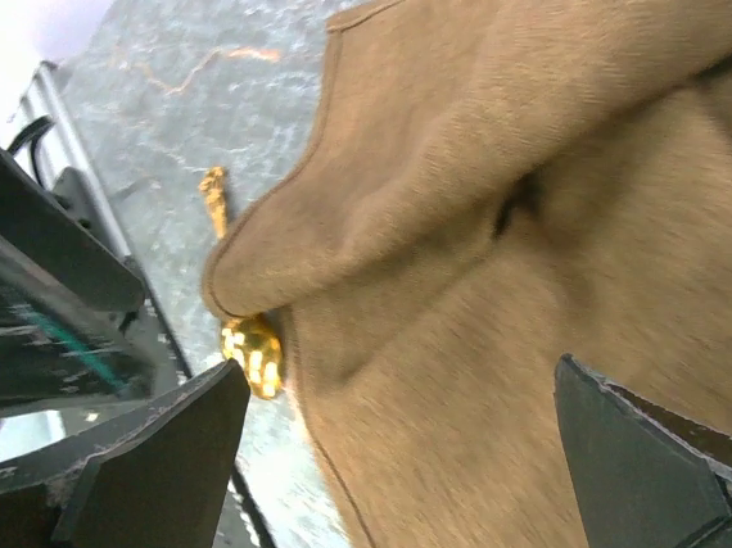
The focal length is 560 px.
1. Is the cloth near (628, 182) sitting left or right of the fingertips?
right
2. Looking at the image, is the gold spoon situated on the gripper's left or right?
left
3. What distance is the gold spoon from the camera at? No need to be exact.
28 centimetres
